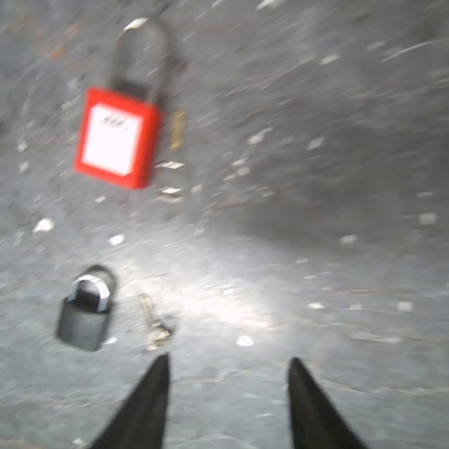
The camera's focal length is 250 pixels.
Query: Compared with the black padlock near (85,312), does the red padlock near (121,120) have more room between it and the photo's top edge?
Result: no
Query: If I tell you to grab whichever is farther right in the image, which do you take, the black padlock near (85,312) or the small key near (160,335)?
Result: the small key
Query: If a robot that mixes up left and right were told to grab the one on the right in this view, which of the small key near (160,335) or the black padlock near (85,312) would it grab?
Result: the black padlock
